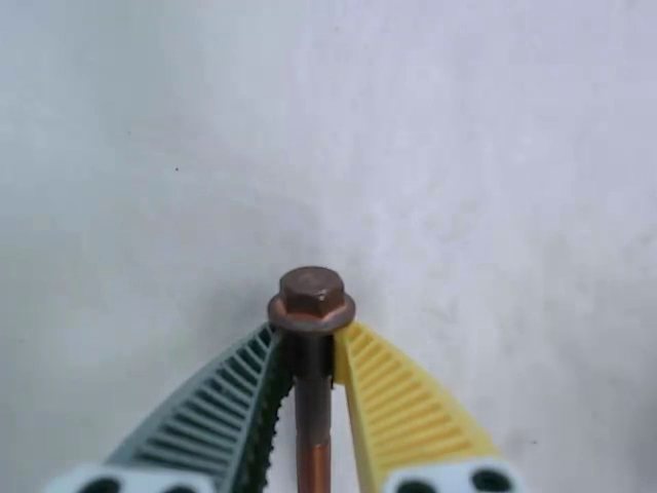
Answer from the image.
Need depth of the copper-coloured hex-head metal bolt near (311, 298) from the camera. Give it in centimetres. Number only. 11
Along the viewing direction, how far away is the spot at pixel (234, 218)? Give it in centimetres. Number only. 15
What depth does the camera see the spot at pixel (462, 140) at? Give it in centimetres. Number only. 15
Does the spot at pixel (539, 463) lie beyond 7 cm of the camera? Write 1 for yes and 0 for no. 1
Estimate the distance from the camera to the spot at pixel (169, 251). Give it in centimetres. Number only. 15
